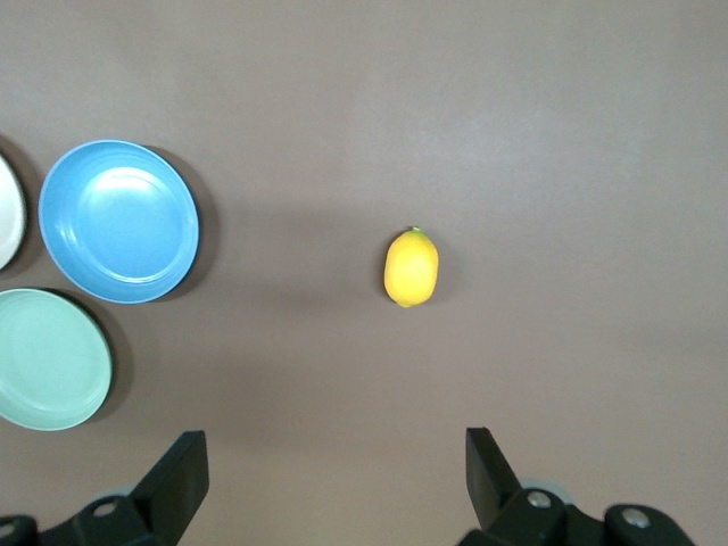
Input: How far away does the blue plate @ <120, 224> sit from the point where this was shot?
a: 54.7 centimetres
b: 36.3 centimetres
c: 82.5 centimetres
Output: a
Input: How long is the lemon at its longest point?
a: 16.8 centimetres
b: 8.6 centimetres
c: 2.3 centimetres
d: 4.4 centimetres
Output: b
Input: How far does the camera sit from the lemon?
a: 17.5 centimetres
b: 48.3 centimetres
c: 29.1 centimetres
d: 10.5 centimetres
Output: b
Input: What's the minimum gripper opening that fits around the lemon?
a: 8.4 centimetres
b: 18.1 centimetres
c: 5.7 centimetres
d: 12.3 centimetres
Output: c
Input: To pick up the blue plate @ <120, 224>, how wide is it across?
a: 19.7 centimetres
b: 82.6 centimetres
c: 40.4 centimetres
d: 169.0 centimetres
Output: a
